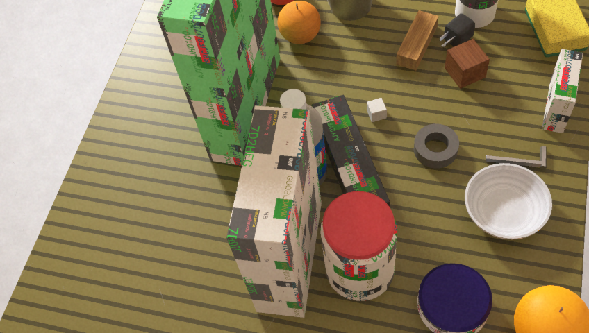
**Question:** i need the depth for the cube at x=376, y=109
(in centimeters) Format: JSON
**Answer:** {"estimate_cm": 101.1}

**Question:** Which is closer to where the photo was taken from, the plug at x=458, y=30 or the box at x=277, y=211? Format: JSON
**Answer:** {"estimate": "box"}

**Question:** Let me know the depth of the spot at pixel x=383, y=231. (in centimeters) Format: JSON
**Answer:** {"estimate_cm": 79.2}

